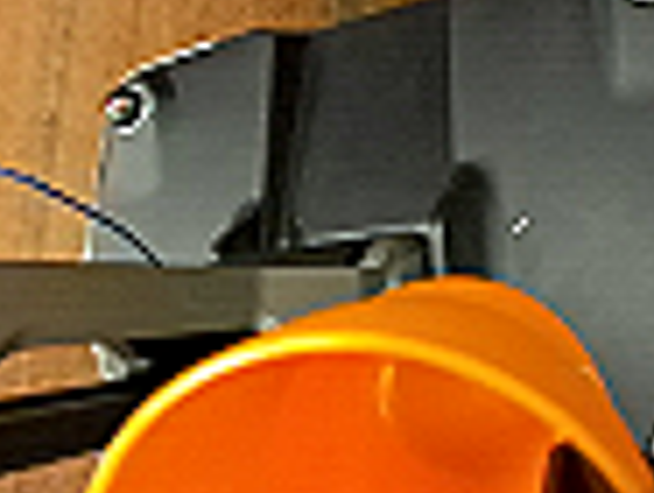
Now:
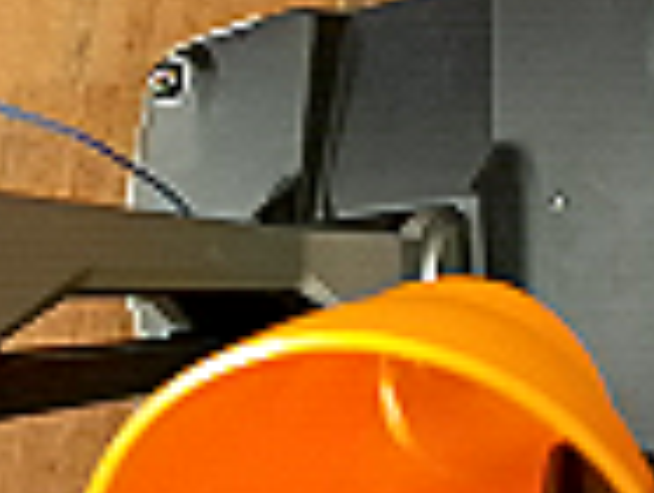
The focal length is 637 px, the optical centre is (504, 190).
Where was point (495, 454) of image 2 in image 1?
moved
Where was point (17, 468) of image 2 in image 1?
out of view
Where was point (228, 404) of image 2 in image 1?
on the gripper
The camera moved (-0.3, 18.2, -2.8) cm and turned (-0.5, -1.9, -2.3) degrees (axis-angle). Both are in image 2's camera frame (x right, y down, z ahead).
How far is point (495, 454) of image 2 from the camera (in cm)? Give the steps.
Match in image 1: it moved, so can't triangulate
Estimated depth ≈ 17.1 cm
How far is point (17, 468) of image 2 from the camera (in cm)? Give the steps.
Match in image 1: out of view, so can't triangulate
Estimated depth ≈ 107.5 cm
